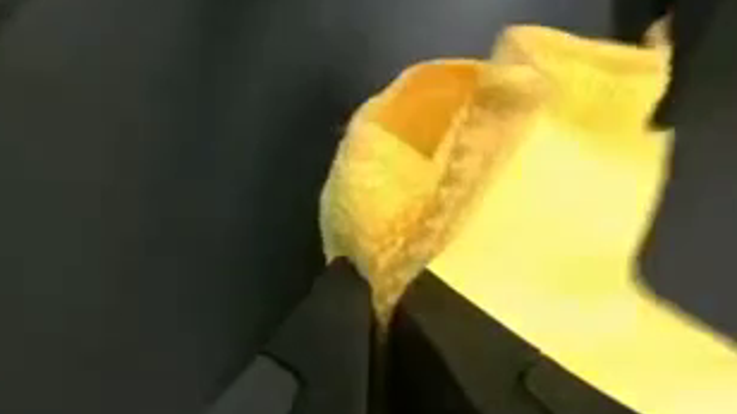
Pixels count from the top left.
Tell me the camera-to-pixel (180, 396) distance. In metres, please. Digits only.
0.173

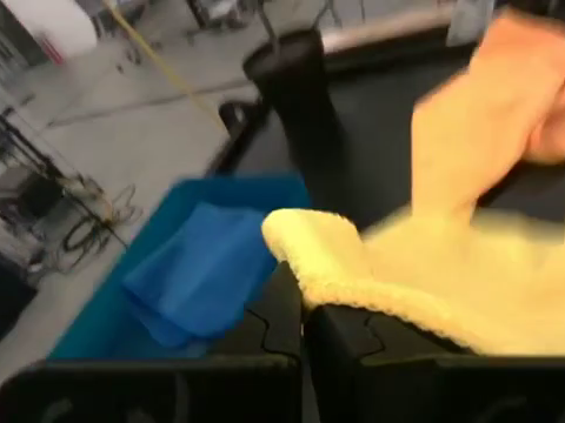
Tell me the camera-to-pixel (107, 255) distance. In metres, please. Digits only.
2.042

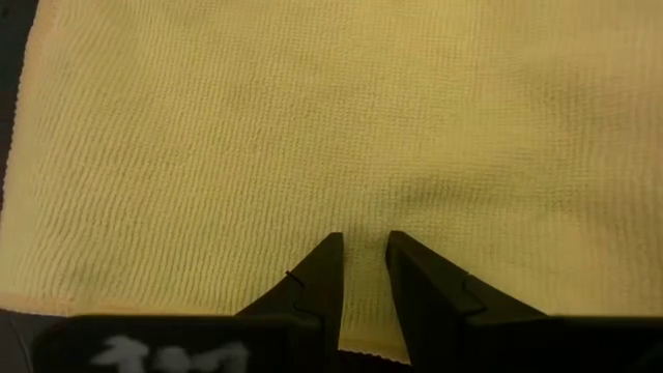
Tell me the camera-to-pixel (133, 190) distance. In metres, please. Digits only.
0.118

